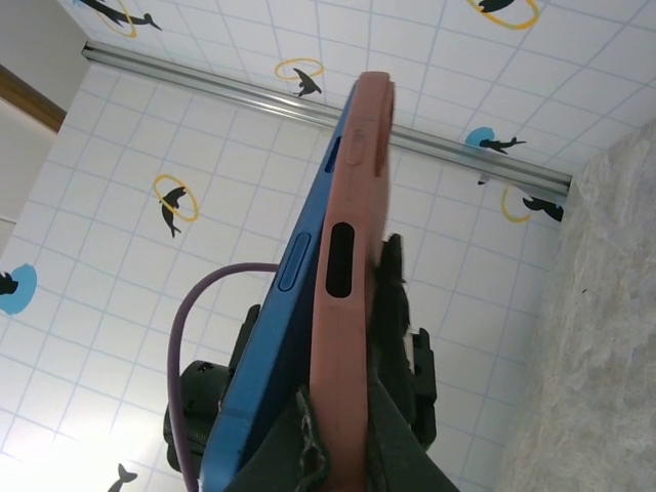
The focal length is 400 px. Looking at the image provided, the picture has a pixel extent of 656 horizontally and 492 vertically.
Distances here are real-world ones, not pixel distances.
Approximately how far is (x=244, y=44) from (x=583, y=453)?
2.356ft

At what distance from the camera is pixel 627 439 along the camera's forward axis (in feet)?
1.205

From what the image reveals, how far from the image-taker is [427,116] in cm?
67.3

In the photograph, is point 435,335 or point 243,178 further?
point 243,178

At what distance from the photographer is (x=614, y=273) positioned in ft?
1.529

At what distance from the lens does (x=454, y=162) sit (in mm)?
730

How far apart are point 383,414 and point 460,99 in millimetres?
616

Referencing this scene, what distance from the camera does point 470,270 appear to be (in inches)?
28.06

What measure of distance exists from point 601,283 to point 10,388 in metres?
0.951

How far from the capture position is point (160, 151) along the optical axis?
30.48 inches

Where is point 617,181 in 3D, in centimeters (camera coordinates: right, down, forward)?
(37.4, -8.5, 52.0)

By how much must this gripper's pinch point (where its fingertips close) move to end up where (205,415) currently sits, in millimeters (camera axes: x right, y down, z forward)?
(-80, 70, 152)

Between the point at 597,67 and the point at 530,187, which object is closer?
the point at 597,67

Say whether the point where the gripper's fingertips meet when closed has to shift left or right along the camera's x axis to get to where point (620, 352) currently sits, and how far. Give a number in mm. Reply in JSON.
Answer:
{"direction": "right", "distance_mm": 299}

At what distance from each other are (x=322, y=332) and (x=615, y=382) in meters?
0.451

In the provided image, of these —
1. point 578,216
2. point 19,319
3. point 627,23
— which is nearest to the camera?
point 627,23

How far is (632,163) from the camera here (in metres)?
0.499

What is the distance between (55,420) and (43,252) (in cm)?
30.4

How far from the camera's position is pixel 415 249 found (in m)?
0.723

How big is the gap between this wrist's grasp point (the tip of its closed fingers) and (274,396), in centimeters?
1.6

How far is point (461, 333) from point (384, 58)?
18.15 inches

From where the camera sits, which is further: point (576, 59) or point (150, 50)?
point (150, 50)

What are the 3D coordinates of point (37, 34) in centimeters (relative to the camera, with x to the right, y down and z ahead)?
(-120.8, -87.0, 162.8)

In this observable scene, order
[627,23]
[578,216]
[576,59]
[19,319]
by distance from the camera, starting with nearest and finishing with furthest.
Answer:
[627,23] < [576,59] < [578,216] < [19,319]

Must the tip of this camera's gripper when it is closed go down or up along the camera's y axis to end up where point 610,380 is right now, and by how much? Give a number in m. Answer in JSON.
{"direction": "down", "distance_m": 0.105}

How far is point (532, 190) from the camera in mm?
726

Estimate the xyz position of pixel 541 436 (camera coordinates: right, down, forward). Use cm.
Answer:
(26.8, 24.2, 50.7)
